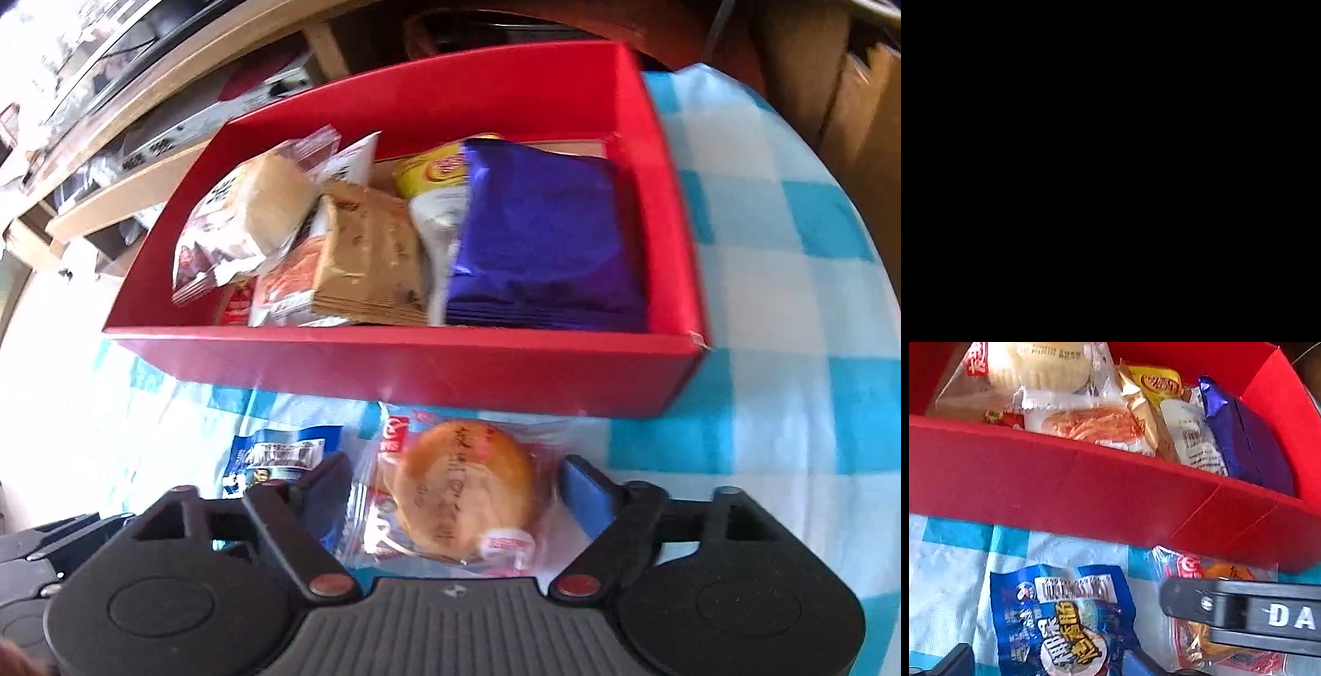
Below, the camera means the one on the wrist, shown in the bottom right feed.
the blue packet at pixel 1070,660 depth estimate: 5.9 in
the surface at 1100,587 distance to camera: 7.2 in
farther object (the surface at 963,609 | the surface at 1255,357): the surface at 1255,357
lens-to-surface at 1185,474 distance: 6.2 in
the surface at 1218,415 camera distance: 9.5 in
